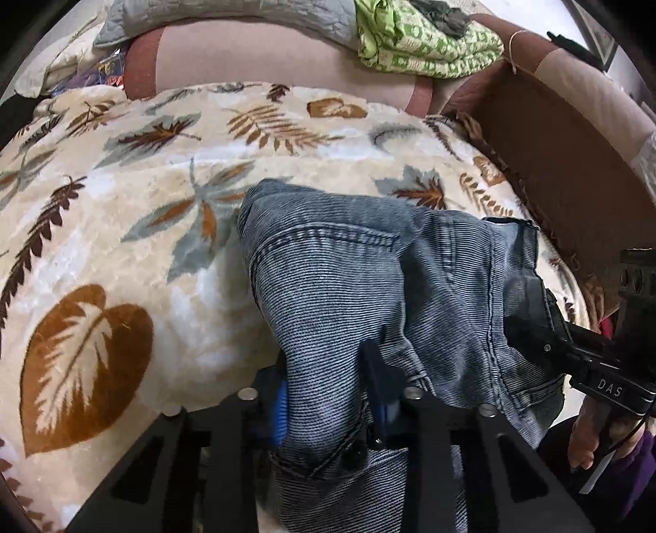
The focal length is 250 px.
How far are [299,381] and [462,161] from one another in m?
0.56

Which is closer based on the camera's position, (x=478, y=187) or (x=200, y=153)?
(x=200, y=153)

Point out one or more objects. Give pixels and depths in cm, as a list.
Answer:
- pants (369, 287): 12.5 cm

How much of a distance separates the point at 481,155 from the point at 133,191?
728 mm

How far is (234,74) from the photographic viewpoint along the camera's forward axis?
0.37m

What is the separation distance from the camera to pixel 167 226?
0.583 feet

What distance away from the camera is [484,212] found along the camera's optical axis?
0.35m

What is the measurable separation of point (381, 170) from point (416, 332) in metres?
0.25

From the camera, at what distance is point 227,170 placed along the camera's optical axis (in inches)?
9.09

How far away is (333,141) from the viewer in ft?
1.03

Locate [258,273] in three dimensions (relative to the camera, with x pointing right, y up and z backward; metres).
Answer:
(-0.034, 0.004, -0.121)

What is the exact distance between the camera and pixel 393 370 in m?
0.10

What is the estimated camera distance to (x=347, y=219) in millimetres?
130

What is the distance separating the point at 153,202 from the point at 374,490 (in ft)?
0.88

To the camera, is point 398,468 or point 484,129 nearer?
point 398,468

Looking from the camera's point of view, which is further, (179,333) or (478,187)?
(478,187)

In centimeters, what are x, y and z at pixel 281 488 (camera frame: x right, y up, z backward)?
(-2.1, -9.5, -8.6)

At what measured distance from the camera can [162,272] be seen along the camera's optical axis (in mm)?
157
